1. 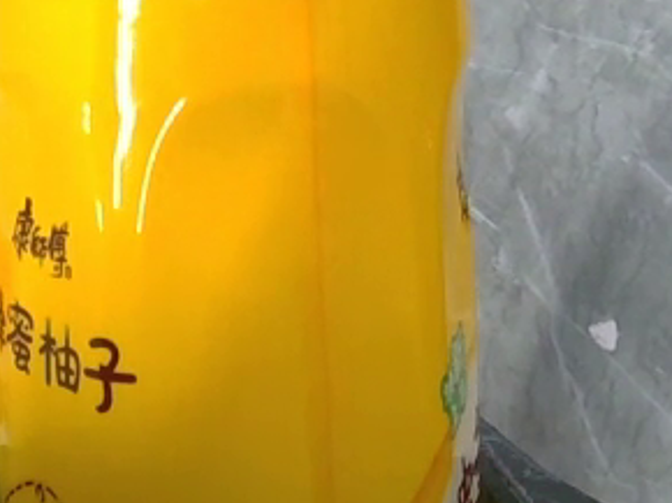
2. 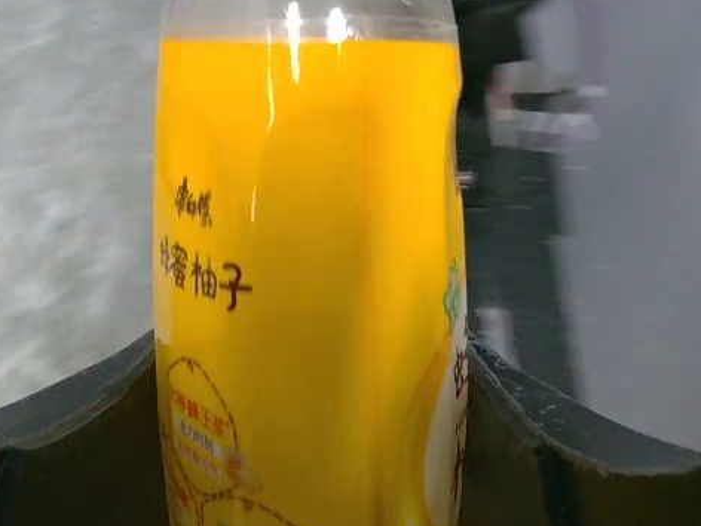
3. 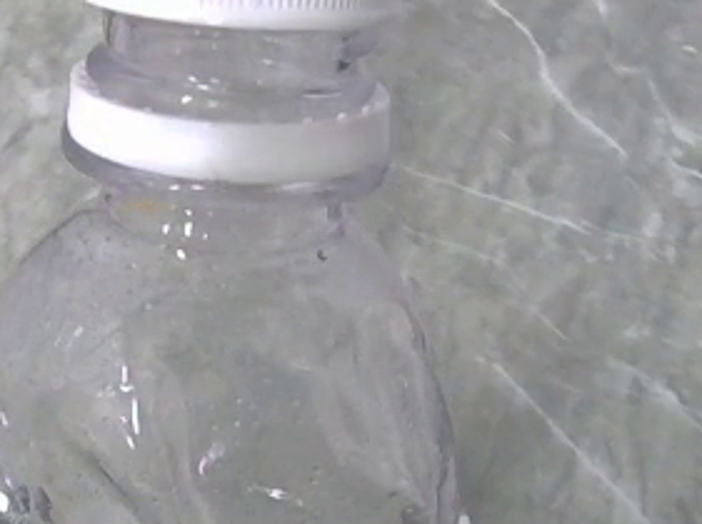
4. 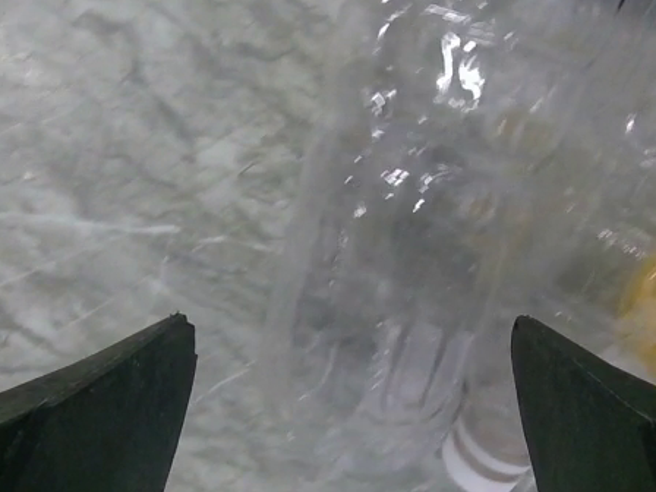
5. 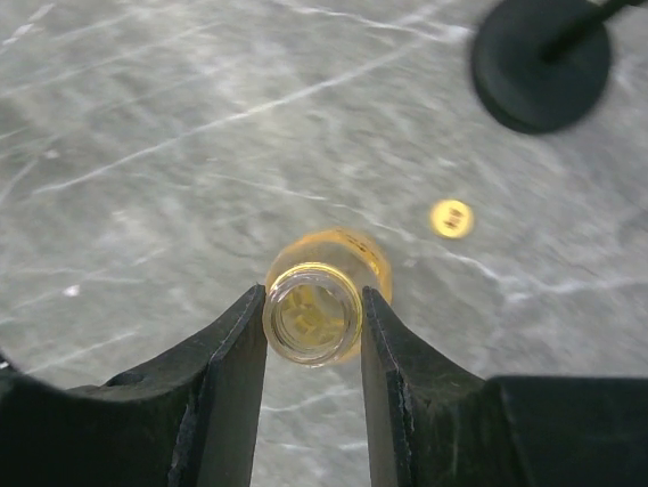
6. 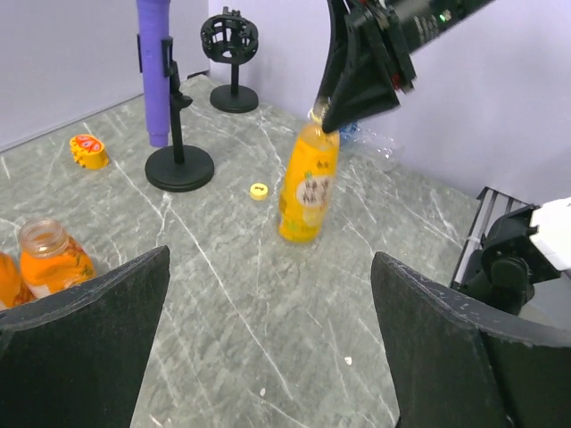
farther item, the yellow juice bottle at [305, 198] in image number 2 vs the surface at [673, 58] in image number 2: the surface at [673, 58] in image number 2
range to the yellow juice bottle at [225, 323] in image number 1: 0.074 m
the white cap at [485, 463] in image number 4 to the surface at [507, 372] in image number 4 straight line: 0.040 m
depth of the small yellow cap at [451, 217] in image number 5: 0.345 m
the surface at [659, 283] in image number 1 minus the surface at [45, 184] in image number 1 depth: 0.215 m
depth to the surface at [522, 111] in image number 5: 0.340 m
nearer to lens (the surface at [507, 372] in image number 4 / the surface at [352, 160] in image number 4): the surface at [352, 160] in image number 4
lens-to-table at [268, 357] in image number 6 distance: 0.400 m
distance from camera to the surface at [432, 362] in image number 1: 0.082 m
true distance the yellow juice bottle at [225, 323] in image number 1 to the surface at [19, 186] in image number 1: 0.022 m
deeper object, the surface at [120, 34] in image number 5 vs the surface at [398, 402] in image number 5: the surface at [120, 34] in image number 5
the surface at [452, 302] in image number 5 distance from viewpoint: 0.355 m
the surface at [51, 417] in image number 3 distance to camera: 0.089 m
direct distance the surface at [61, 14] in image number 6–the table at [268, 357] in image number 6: 0.630 m
